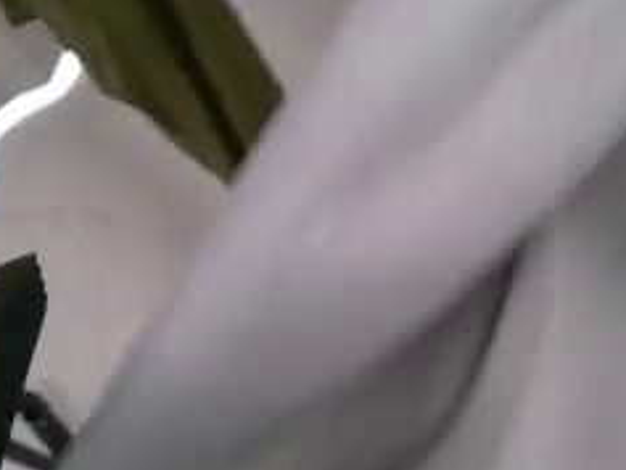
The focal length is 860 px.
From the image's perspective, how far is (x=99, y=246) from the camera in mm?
1368

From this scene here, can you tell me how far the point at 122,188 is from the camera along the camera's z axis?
1.407 metres

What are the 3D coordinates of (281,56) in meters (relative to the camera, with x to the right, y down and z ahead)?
(-0.055, -0.300, 1.489)

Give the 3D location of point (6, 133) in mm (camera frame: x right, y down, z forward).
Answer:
(-539, -176, 1512)

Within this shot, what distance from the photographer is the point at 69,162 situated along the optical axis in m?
1.455

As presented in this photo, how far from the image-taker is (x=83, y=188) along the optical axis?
4.676 feet

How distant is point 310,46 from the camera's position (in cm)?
149.0

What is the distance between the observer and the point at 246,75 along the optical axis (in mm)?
734

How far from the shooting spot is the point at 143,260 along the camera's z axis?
133.8cm

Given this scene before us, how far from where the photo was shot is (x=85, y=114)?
1488 mm

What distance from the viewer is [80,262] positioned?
136.3 cm
